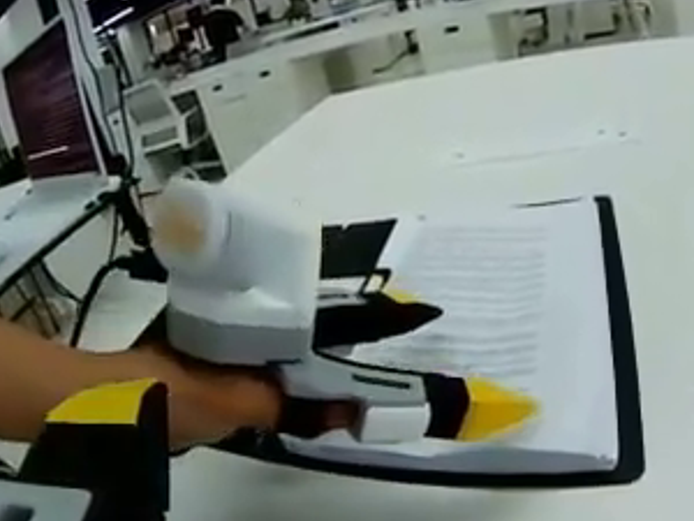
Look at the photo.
Between the spot at (438,329) and the spot at (368,237), the one more in the foreground is the spot at (438,329).
From the viewpoint of this photo, the spot at (597,482) is 0.223 meters away.
In this image, the depth of the spot at (109,17) is roughly 5.137 meters.
Comparing the spot at (315,390) and the spot at (21,248), the smaller distance from the camera belongs to the spot at (315,390).
Measured from the camera, the spot at (614,153) is 0.514 meters away.
The actual distance between the spot at (614,153) and the spot at (438,329) is close to 0.341 meters.
